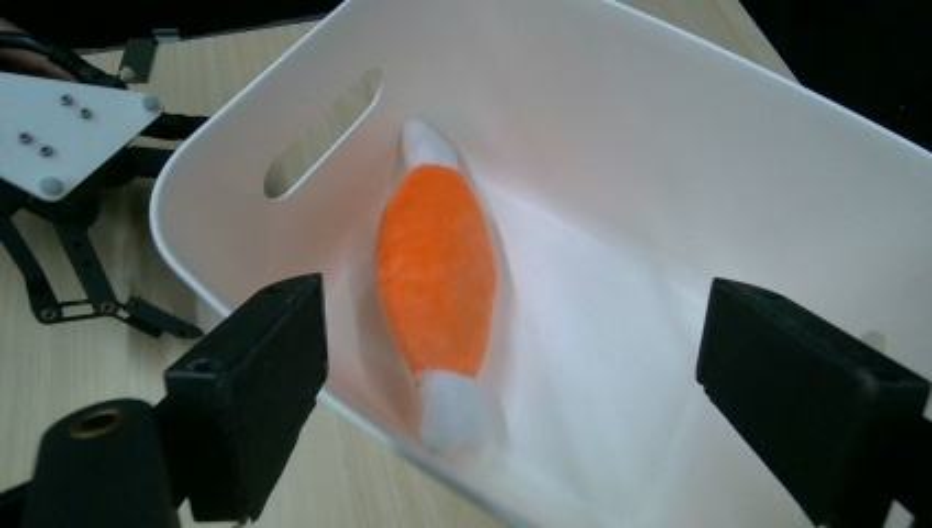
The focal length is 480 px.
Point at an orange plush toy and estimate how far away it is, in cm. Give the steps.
Pixel: (436, 256)
Edge pixels: (436, 133), (436, 449)
Span in pixels = 449 − 133 = 316 px
Physical span ≈ 18.0 cm
Depth = focal length × physical span / span in pixels = 480 × 18.0 / 316 = 27.3 cm
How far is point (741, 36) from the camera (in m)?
0.419
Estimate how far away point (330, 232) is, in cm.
27.3
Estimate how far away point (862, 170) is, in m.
0.196
